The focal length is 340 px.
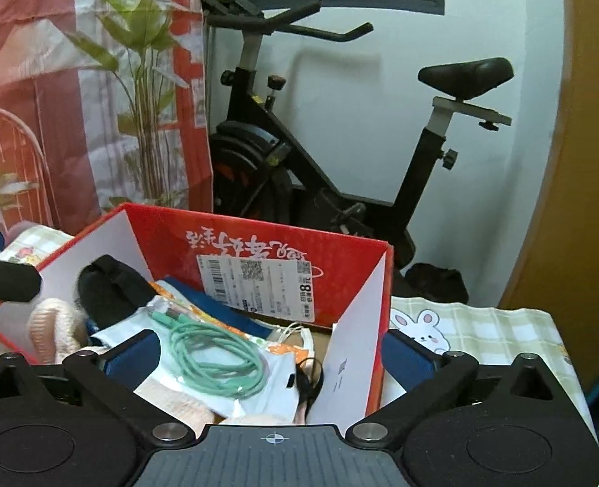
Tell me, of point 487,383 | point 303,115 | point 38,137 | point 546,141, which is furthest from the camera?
point 303,115

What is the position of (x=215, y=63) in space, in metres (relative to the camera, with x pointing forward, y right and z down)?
(1.119, -0.305, -0.681)

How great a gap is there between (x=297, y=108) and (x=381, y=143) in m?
0.342

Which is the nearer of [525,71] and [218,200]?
[525,71]

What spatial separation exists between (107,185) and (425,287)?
1053mm

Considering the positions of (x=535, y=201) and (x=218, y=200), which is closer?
(x=535, y=201)

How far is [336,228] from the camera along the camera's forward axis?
2.651 ft

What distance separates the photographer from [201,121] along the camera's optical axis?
0.930 m

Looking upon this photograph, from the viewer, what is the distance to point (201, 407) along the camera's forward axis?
7.58 inches

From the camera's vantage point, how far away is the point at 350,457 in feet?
0.157

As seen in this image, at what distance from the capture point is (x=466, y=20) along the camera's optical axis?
803mm

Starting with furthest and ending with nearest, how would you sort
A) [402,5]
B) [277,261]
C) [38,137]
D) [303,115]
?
1. [303,115]
2. [402,5]
3. [38,137]
4. [277,261]

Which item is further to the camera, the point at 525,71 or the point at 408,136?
the point at 408,136

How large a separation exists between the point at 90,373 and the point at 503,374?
10.4 cm

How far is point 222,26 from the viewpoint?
0.697m

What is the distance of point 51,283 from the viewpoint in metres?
0.261

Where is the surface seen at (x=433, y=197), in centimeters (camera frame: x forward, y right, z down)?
(112.5, 47.4, -16.2)

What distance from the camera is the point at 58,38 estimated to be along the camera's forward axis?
1.536 ft

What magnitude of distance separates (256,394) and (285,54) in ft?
4.026

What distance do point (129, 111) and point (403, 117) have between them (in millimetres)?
845

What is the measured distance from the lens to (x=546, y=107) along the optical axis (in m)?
0.597

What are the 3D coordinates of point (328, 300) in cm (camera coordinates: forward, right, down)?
(34.7, 3.0, 5.9)

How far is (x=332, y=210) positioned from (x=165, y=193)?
468 mm
